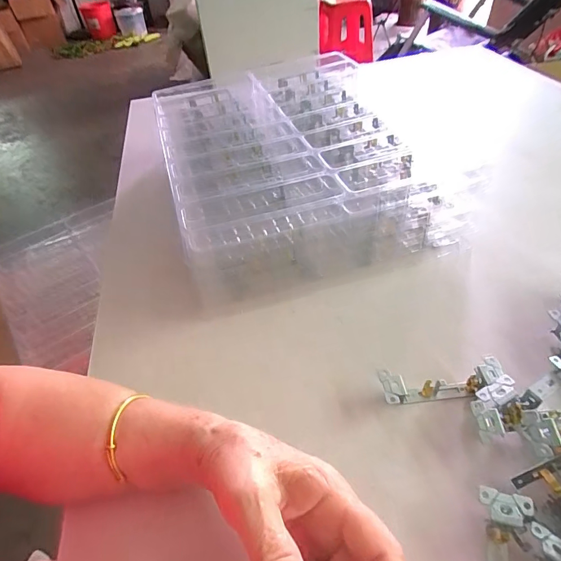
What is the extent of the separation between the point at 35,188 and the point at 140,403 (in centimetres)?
265.1

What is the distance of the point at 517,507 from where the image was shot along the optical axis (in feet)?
0.852

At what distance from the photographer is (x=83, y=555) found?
0.277m

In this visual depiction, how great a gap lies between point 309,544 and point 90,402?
19.0cm

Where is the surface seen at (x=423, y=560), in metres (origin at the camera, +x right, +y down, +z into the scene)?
(0.103, 0.202, 0.283)

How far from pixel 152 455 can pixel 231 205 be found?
10.69 inches

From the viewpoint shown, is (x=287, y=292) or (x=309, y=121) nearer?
(x=287, y=292)

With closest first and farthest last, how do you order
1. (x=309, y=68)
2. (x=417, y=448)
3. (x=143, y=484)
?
(x=143, y=484) < (x=417, y=448) < (x=309, y=68)

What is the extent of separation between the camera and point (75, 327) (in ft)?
2.334

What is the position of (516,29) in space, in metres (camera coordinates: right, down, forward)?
(1.271, -1.353, 2.111)

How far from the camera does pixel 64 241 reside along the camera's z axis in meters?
0.901

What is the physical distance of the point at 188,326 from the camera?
1.417ft

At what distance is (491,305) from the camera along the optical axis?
0.430 meters

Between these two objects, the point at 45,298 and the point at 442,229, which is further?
the point at 45,298

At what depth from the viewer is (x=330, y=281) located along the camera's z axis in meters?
0.463

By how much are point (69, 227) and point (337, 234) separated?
736mm

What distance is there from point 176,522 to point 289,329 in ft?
0.676

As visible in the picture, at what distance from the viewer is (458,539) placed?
28.3 cm

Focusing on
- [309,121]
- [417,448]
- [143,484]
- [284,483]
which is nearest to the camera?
[284,483]

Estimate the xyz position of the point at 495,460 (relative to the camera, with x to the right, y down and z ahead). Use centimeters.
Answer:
(17.1, 14.3, 31.2)

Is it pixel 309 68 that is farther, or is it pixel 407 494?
pixel 309 68

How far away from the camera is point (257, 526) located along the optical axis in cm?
20.4

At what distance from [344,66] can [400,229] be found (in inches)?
15.51
